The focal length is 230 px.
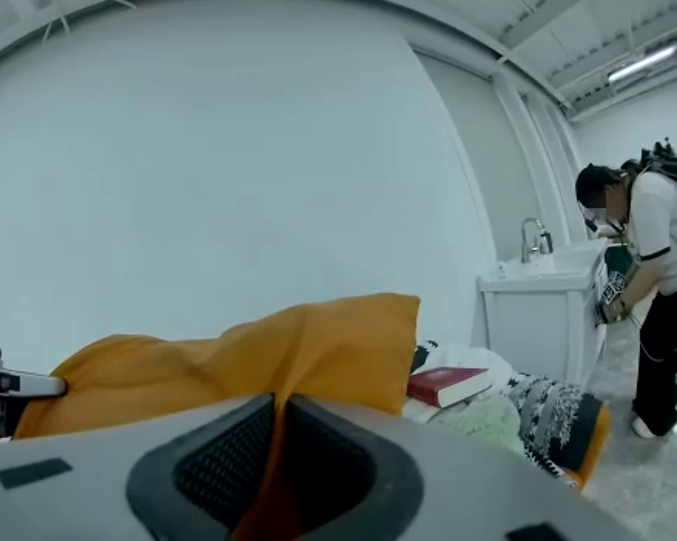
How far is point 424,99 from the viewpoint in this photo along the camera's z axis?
3.769 ft

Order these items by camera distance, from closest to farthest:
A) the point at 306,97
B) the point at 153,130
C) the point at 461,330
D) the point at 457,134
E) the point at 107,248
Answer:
the point at 107,248 < the point at 153,130 < the point at 306,97 < the point at 461,330 < the point at 457,134

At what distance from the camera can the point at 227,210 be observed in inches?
26.86

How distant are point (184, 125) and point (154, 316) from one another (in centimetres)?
67.7

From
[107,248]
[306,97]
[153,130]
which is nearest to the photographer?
[107,248]

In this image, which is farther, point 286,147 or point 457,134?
point 457,134

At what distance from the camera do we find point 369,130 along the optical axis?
948mm

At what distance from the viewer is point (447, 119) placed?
1.207 metres

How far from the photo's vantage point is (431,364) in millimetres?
834

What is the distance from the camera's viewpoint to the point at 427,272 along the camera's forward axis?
1000mm

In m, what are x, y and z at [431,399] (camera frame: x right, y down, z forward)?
(0.254, 0.335, 0.570)

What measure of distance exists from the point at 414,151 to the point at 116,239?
126.1 centimetres

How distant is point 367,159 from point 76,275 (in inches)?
45.62

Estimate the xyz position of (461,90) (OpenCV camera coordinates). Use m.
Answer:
(1.129, -1.517, 1.680)

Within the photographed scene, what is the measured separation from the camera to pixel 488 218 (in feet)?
4.070

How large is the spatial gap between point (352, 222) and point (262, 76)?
72.3cm

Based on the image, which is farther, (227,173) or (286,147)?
(286,147)

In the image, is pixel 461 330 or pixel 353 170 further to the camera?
pixel 461 330

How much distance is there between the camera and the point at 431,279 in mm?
1004

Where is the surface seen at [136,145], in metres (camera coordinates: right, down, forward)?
(-0.672, -0.447, 0.557)

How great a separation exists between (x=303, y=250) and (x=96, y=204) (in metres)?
0.734

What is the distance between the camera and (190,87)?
64.4 centimetres

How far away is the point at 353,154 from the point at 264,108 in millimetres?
396
